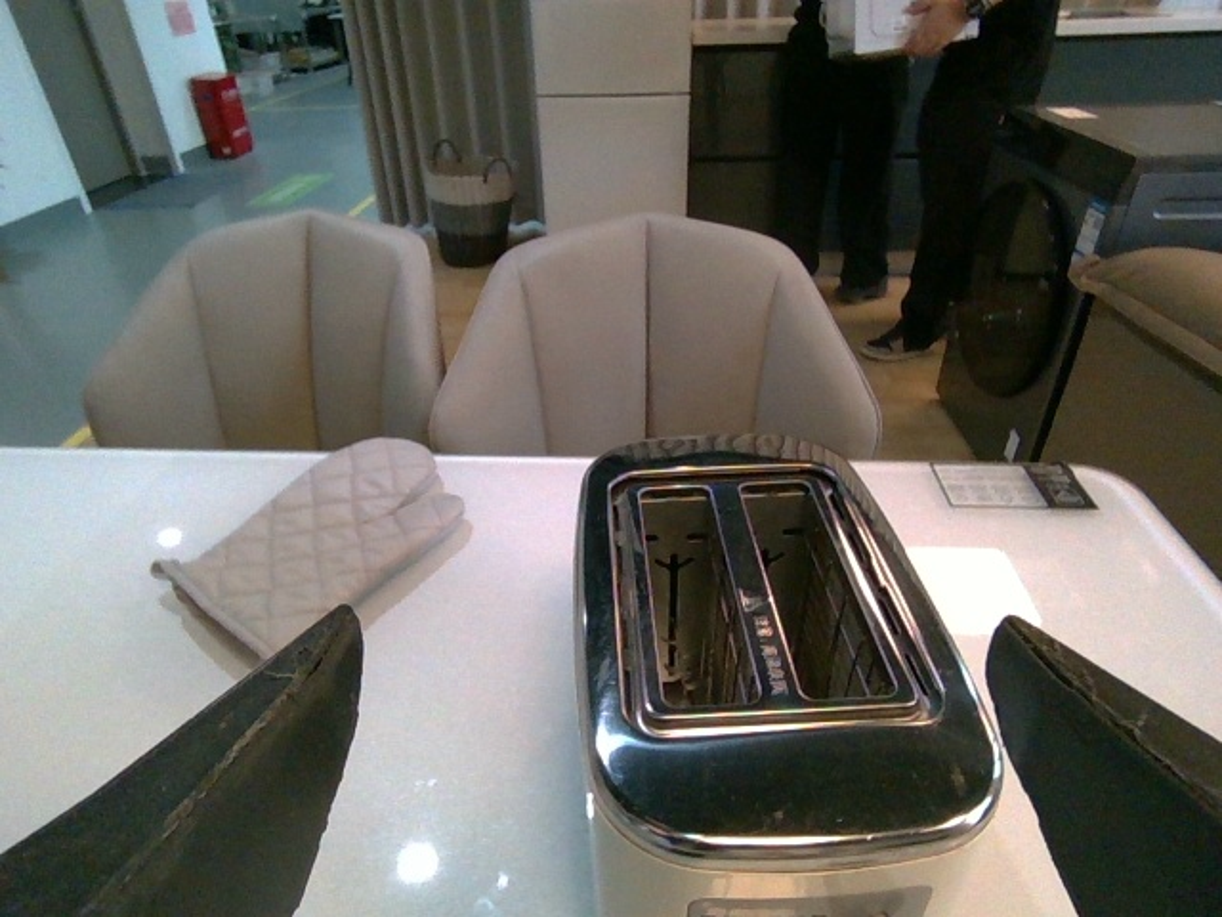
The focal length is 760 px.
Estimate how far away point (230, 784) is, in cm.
7.0
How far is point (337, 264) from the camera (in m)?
0.94
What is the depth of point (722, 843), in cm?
24.7
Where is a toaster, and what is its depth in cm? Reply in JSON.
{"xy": [791, 749], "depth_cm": 26.8}
